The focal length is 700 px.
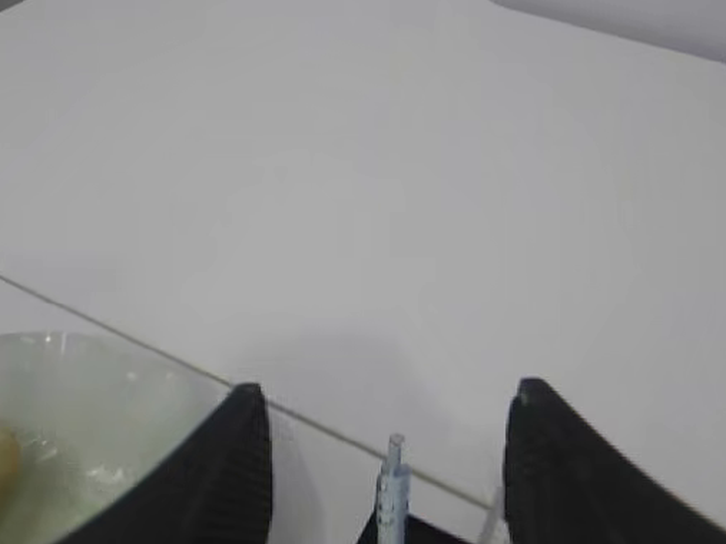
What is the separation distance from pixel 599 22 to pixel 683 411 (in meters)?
0.51

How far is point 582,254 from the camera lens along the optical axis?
1.666 feet

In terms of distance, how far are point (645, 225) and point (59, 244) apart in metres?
0.43

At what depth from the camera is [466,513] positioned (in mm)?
372

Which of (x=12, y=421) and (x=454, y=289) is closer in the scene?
(x=12, y=421)

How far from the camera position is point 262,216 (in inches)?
21.02

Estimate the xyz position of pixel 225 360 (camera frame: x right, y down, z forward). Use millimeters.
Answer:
(-85, 54, 441)

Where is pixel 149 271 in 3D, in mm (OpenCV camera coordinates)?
(-147, -1, 493)

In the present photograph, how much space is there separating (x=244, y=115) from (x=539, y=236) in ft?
0.93

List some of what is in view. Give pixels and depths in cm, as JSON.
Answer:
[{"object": "blue pen", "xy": [390, 524], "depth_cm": 24.7}]

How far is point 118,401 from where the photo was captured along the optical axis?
1.249 ft

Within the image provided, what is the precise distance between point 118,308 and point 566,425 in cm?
41.6

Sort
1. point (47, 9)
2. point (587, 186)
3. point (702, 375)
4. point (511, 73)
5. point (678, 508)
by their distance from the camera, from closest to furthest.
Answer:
1. point (678, 508)
2. point (702, 375)
3. point (587, 186)
4. point (511, 73)
5. point (47, 9)

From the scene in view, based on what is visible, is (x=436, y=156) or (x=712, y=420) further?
(x=436, y=156)

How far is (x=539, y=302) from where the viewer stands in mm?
474

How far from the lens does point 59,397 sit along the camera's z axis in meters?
0.39

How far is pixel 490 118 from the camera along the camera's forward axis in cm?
63.0

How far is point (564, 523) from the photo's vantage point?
9.2cm
